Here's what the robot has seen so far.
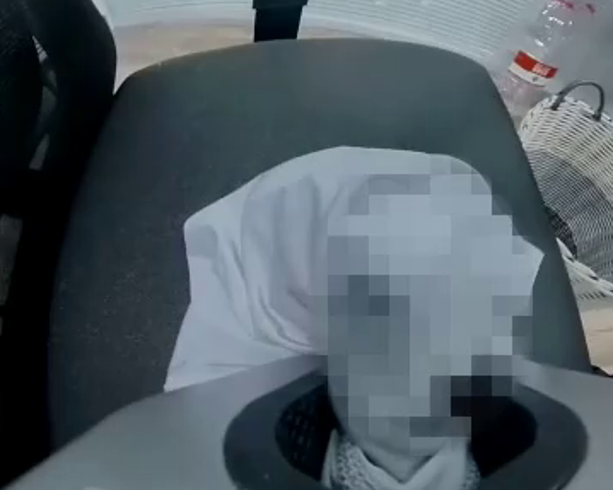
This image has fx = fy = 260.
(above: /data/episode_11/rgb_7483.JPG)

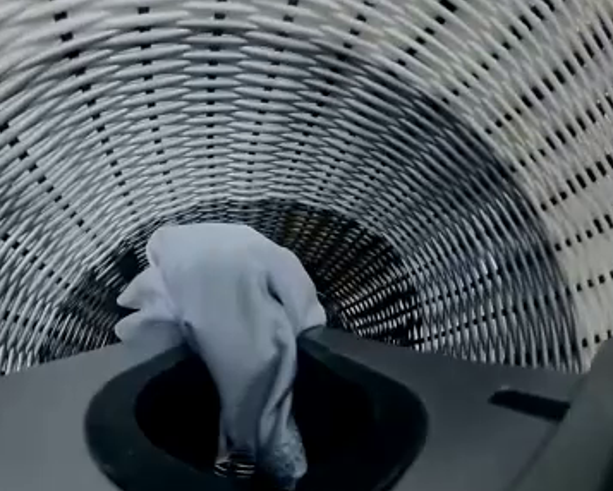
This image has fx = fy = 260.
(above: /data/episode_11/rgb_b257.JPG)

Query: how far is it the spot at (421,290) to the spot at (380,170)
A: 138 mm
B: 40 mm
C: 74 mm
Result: A
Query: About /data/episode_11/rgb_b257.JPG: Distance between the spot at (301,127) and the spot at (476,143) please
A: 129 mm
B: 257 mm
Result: A
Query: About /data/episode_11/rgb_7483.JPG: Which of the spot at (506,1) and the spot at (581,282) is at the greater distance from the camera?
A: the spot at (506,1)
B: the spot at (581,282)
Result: A
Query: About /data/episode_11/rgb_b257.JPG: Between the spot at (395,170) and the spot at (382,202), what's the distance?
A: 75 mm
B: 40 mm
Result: B
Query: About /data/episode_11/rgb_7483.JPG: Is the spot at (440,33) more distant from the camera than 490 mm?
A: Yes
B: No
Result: A
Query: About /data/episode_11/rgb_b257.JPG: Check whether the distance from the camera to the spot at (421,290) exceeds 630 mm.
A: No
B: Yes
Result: A
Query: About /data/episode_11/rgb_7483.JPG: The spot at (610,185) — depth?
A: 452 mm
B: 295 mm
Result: B
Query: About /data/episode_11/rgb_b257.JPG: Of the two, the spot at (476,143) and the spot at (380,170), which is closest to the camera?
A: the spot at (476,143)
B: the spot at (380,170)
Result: A
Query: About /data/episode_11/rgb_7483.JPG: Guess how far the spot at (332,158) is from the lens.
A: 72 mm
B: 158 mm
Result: B
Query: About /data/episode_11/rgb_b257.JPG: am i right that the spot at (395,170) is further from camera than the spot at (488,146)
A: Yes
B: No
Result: A
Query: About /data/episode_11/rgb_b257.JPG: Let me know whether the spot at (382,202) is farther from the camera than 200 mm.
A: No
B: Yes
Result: B
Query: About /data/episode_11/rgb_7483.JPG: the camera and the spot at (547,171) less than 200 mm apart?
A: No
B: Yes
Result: A
